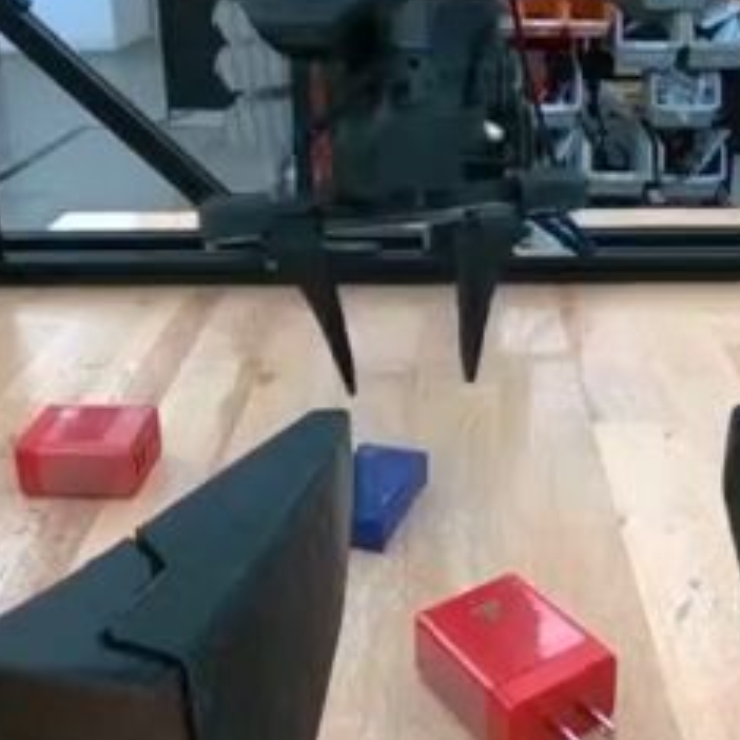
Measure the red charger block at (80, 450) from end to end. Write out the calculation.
Real size ≈ 6.5 cm
Opposite edges: (17, 450), (159, 450)
Apparent size = 159 - 17 = 142 px
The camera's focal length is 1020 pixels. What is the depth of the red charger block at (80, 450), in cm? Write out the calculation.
Distance from the camera = focal length · real size / apparent size = 1020 · 6.5 / 142 = 46.7 cm
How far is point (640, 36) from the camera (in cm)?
226.9
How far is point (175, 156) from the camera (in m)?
0.728
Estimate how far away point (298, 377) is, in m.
0.605
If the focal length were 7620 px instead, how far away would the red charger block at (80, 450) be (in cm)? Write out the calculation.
Distance from the camera = focal length · real size / apparent size = 7620 · 6.5 / 142 = 348.8 cm
